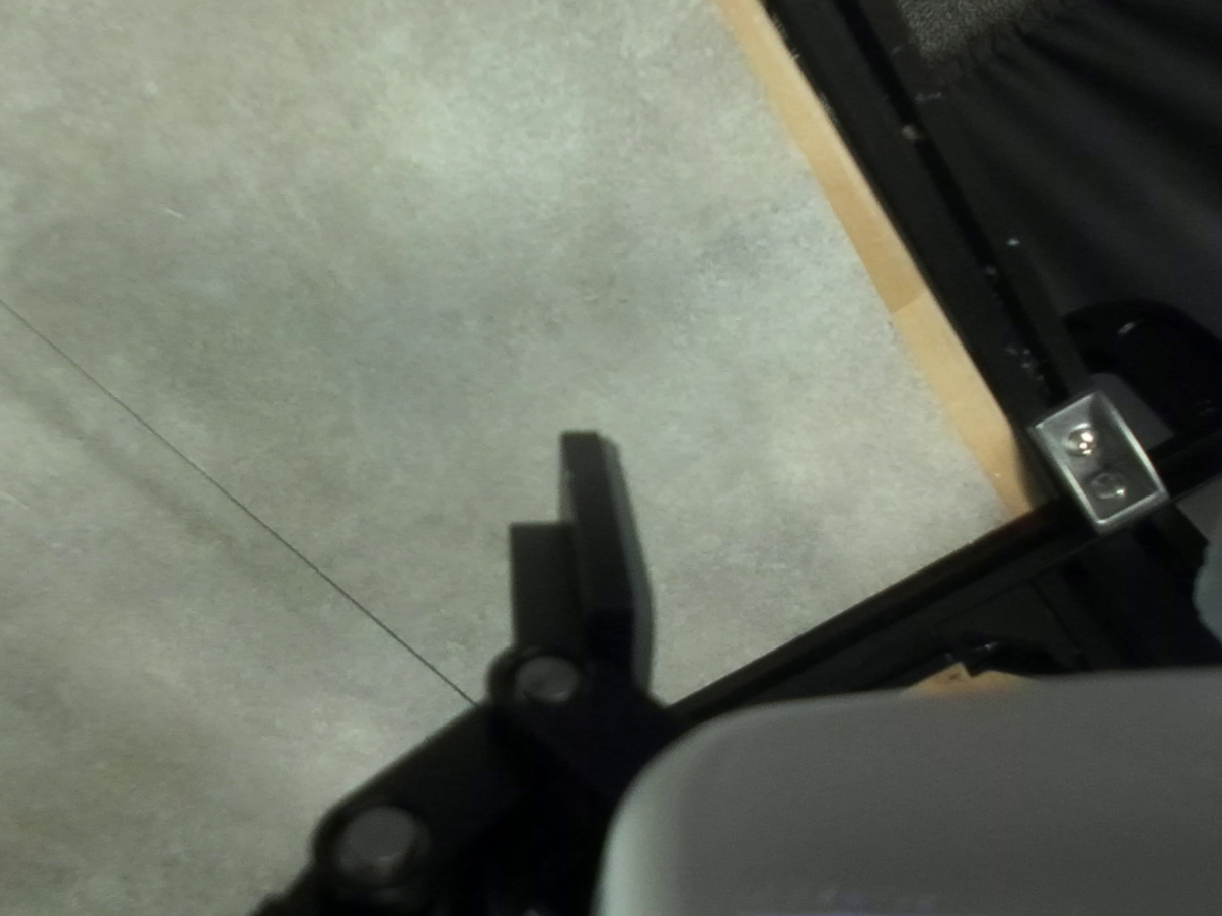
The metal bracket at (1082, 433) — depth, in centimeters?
Roughly 28.2 cm.
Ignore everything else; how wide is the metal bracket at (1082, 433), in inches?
Roughly 0.8 in.
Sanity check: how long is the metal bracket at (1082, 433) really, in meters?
Roughly 0.034 m.
